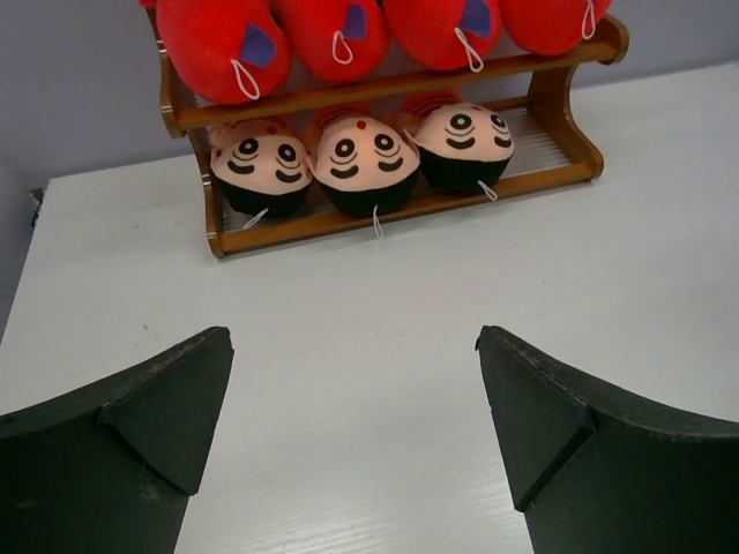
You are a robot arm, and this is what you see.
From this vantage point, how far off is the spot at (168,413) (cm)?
roughly 10.4 centimeters

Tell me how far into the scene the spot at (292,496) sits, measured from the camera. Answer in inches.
roughly 14.4 inches

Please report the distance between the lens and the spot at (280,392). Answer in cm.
roughly 42.2 centimeters

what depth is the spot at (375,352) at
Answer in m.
roughly 0.445 meters

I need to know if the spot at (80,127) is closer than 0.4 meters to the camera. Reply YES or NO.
NO

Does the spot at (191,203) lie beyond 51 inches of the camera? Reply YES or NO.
NO

